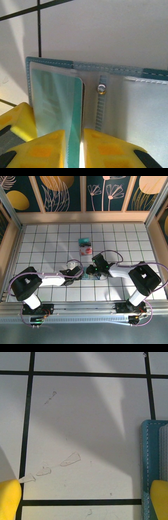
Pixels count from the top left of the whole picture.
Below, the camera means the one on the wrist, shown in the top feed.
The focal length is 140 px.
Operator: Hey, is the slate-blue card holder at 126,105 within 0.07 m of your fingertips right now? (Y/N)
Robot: Y
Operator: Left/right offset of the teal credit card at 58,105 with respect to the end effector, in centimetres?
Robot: 1.1 cm to the left
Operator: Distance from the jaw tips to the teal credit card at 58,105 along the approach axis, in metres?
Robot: 0.021 m
